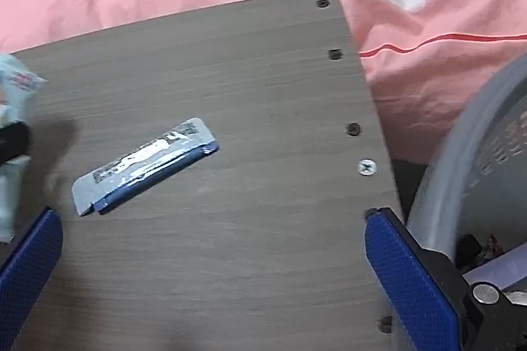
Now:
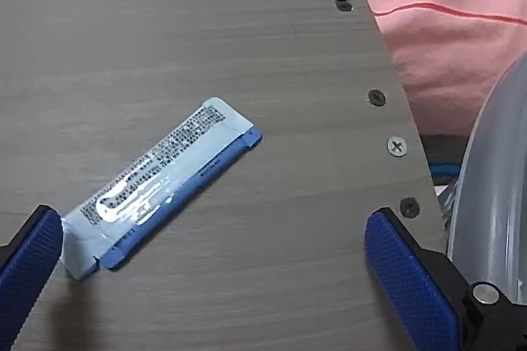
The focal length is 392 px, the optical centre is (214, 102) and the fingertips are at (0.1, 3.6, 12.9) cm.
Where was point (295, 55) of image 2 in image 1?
[289, 100]
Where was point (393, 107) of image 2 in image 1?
[367, 135]
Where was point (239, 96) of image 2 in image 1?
[239, 136]
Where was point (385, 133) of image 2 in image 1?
[357, 156]
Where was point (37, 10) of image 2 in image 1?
[103, 77]
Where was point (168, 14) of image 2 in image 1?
[197, 76]
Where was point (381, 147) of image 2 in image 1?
[353, 168]
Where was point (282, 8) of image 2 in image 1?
[284, 63]
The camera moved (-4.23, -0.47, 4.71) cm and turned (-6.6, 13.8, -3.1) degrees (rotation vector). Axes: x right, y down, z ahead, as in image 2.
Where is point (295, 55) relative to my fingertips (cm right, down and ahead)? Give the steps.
Same point in image 1: (289, 100)
Lens distortion: small
Corrected for the turn = (289, 100) rotated by (6.6, -13.8, 3.1) degrees = (195, 56)
Parallax in x = 195 - 295 = -100 px
Pixels from centre = 195 - 214 = -19 px
Depth = (focal length · move right - pixels from centre · move ahead) / parallax = (392 · (-4.23) - (-19) · 4.71) / (-100) = (-1658.16 - (-89.49)) / (-100) = -1568.67 / (-100) = 15.7 cm
Right of the camera = (x - centre x) · depth / focal length = (295 - 214) · 15.7 / 392 = 3.2 cm
Down from the camera = (y - centre y) · depth / focal length = (55 - 102) · 15.7 / 392 = -1.9 cm
Offset = (right, down, depth) - fingertips = (3.2, -1.9, 15.7) - (0.1, 3.6, 12.9) = (3.1, -5.5, 2.8) cm
Between the fingers? no
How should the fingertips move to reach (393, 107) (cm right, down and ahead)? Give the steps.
Same point in image 1: (367, 135)
Lens distortion: large, but it mostly cancels out here
Corrected for the turn = (367, 135) rotated by (6.6, -13.8, 3.1) degrees = (265, 94)
Parallax in x = 265 - 393 = -128 px
Pixels from centre = 265 - 214 = 51 px
Depth = (focal length · move right - pixels from centre · move ahead) / parallax = (392 · (-4.23) - 51 · 4.71) / (-128) = (-1658.16 - 240.21) / (-128) = -1898.37 / (-128) = 14.8 cm
Right of the camera ≈ 7.3 cm
Down from the camera ≈ 0.2 cm
Offset = (right, down, depth) - fingertips = (7.3, 0.2, 14.8) - (0.1, 3.6, 12.9) = (7.2, -3.4, 1.9) cm
Between the fingers? no
